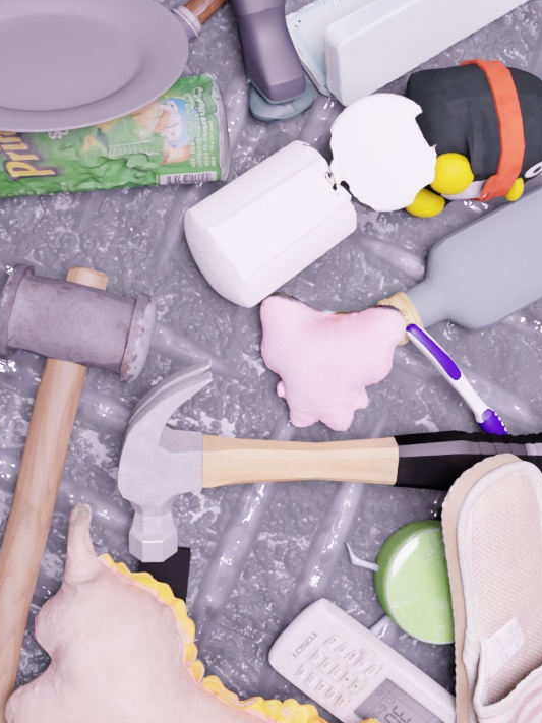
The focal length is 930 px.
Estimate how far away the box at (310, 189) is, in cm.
61.0
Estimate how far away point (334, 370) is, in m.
0.61
